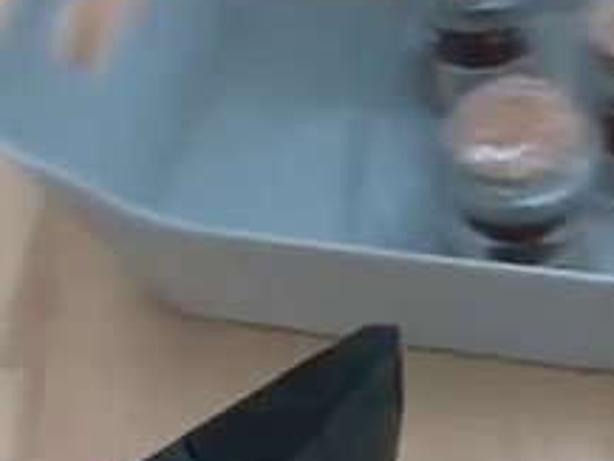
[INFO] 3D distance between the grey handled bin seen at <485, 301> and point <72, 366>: 11.8 centimeters.
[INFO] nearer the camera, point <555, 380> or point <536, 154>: Point <536, 154>.
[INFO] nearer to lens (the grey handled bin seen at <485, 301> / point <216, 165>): The grey handled bin seen at <485, 301>.
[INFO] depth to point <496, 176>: 19.7 centimeters.
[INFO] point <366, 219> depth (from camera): 26.8 centimeters.
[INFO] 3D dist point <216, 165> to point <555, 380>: 12.3 centimeters.
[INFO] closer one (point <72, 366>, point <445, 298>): Point <445, 298>.
